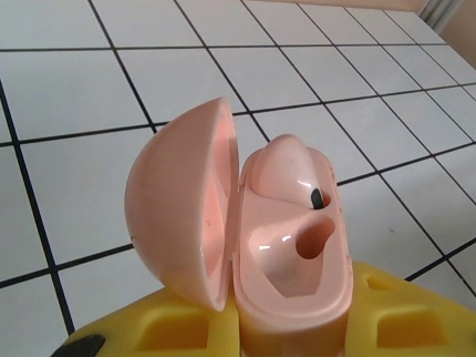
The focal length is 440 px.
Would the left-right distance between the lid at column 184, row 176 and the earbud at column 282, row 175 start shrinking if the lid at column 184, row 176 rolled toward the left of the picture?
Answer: no
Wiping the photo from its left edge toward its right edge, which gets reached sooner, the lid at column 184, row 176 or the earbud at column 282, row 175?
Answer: the lid
